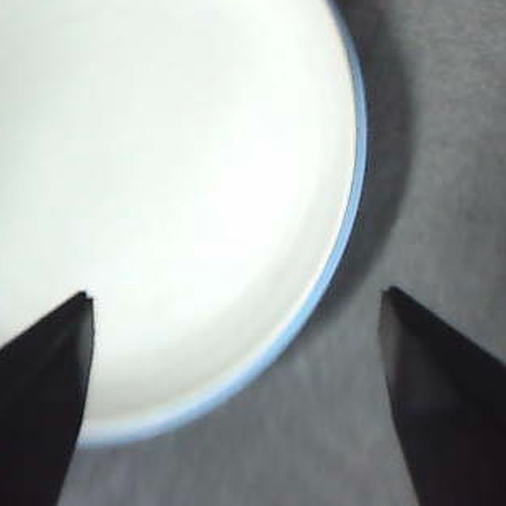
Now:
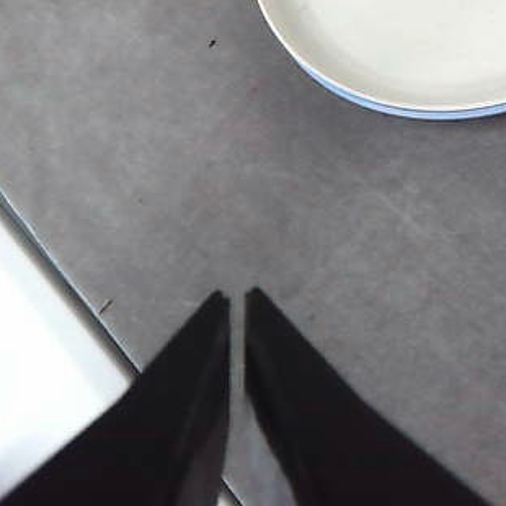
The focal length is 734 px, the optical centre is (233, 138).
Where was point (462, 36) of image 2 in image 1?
[146, 281]
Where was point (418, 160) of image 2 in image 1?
[144, 469]
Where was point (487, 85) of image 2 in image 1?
[190, 353]
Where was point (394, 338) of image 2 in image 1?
out of view
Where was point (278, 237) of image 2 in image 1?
out of view
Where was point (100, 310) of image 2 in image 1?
out of view
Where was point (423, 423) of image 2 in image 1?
out of view
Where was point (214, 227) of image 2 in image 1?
out of view
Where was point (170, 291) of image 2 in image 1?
out of view
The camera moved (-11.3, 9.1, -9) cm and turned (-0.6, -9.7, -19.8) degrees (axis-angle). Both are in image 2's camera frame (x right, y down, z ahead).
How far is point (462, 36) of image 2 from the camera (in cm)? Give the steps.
Match in image 1: (146, 281)
Lens distortion: small
Corrected for the turn = (146, 281) rotated by (0.6, 9.7, 19.8) degrees = (227, 255)
Shift in x = 227 − 462 = -235 px
Pixels from centre = 227 − 233 = -6 px
Depth = (focal length × move right − pixels from centre × move ahead) ÷ shift = (734 × (-11.3) − (-6) × (-9)) ÷ (-235) = (-8294.2 − 54) ÷ (-235) = -8348.2 ÷ (-235) = 35.5 cm
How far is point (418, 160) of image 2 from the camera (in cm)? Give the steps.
Match in image 1: (144, 469)
Lens distortion: small
Corrected for the turn = (144, 469) rotated by (0.6, 9.7, 19.8) degrees = (163, 426)
Shift in y = 426 − 160 = 266 px
Pixels from centre = 426 − 138 = 288 px
Depth = (focal length × move down − pixels from centre × move ahead) ÷ shift = (734 × 9.1 − 288 × (-9)) ÷ 266 = (6679.4 − (-2592)) ÷ 266 = 9271.4 ÷ 266 = 34.9 cm
